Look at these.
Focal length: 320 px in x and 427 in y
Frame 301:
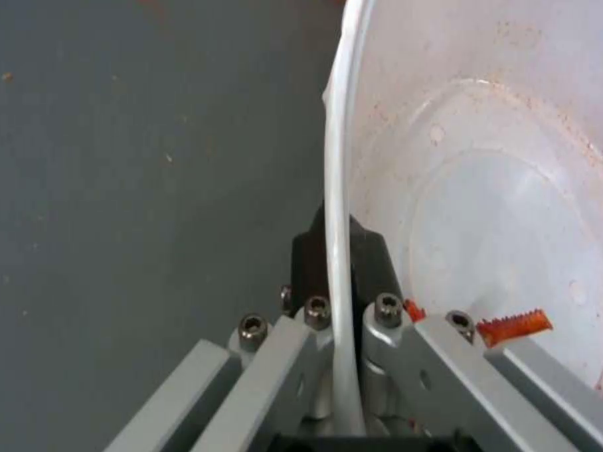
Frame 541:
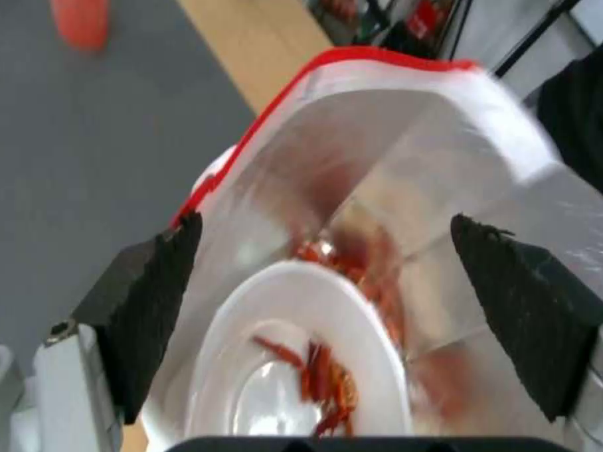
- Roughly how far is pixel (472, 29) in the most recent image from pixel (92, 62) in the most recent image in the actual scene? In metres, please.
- 2.739 meters
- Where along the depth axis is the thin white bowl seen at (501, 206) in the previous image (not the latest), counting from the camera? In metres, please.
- 0.172 meters
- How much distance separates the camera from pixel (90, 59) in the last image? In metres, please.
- 0.419 meters
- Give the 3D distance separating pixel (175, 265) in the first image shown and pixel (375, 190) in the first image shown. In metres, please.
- 0.097 meters
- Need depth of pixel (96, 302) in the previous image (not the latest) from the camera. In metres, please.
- 0.128 meters
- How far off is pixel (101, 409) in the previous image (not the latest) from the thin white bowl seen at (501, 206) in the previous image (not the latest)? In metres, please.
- 0.199 meters
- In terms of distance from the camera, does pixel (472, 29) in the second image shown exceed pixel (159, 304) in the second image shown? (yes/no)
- Yes
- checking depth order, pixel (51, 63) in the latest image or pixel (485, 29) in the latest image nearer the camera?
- Pixel (51, 63) in the latest image
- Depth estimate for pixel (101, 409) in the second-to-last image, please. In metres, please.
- 0.120 meters
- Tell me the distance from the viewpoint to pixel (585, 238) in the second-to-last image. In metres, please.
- 0.169 meters
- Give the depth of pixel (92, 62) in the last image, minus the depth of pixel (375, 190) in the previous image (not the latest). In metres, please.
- 0.258 meters
